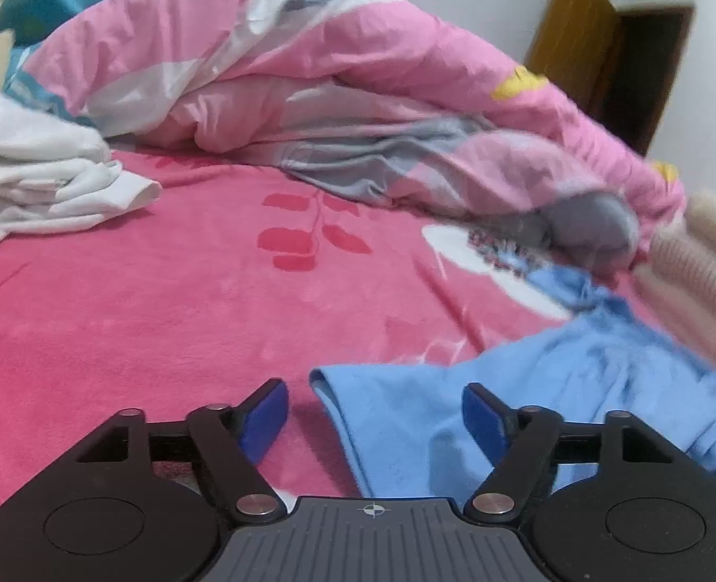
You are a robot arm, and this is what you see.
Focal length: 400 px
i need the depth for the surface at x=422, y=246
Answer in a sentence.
It's roughly 39.9 cm from the lens.
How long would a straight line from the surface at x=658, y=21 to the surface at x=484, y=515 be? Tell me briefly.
Best guess: 295.0 cm.
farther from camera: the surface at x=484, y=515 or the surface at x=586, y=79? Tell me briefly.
The surface at x=586, y=79.
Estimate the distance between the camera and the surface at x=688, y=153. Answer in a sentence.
The camera is 137.1 cm from the surface at x=688, y=153.
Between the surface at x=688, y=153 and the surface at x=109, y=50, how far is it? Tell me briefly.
Just about 219.8 cm.
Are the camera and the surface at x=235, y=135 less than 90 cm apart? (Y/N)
Y.
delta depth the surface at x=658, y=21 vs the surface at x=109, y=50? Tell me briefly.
Close to 123.8 cm.
